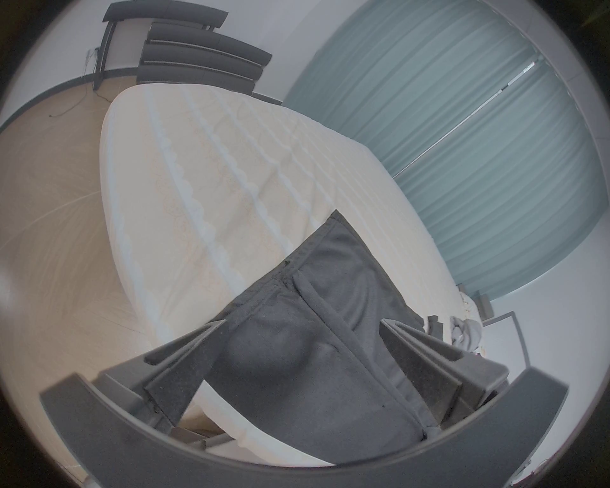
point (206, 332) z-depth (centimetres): 7.3
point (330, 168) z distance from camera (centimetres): 40.1
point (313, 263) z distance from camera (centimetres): 20.5
